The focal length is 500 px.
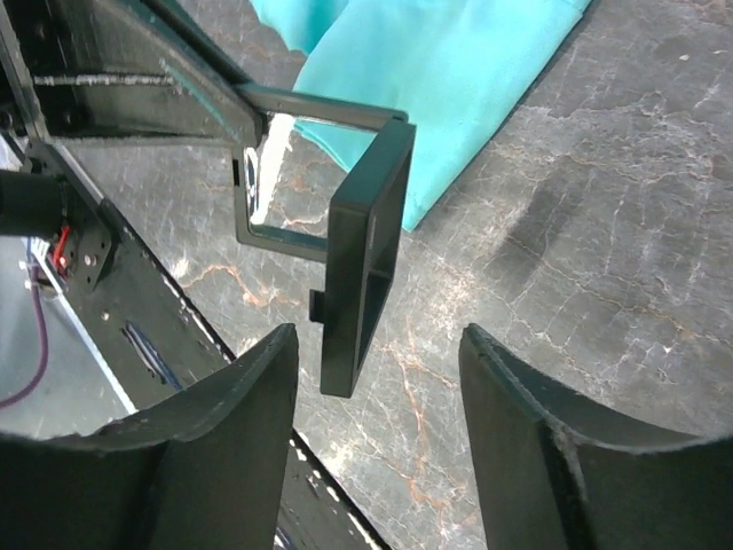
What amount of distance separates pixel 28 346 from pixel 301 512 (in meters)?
0.404

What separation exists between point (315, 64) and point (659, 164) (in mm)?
181

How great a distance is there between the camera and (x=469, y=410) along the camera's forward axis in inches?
5.24

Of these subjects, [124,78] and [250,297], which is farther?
[250,297]

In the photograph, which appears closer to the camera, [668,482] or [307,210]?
[668,482]

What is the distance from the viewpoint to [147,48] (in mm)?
178

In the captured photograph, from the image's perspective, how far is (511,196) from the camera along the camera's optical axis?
0.836ft

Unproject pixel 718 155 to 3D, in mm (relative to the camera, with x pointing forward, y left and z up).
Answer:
(204, -150, 51)

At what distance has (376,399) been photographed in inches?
11.90

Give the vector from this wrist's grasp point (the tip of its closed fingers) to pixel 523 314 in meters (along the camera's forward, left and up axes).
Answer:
(0.102, -0.077, -0.003)

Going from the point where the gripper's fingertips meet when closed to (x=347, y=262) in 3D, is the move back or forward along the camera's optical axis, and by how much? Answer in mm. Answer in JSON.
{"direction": "back", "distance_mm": 23}

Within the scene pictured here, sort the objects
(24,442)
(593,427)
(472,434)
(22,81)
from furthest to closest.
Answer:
1. (22,81)
2. (472,434)
3. (593,427)
4. (24,442)

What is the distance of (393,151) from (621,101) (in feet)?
0.465

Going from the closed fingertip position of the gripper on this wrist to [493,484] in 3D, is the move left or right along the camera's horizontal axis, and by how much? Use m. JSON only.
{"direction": "right", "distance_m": 0.023}

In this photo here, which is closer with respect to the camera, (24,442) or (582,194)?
(24,442)

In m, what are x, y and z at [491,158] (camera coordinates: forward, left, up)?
(0.261, -0.067, 0.062)

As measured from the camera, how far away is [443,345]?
276 mm

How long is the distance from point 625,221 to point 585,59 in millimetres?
81

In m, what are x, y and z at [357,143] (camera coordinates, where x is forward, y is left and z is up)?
(0.292, 0.005, 0.077)

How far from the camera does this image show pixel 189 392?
0.094 metres

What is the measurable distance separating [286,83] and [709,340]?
29.3 cm

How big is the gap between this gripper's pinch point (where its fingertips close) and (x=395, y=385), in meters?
0.154

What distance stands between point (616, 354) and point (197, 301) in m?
0.304

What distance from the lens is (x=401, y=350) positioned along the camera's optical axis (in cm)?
29.2

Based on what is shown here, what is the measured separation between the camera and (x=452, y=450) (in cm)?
27.4

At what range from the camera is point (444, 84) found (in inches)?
10.45

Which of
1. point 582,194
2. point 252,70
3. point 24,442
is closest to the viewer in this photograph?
point 24,442
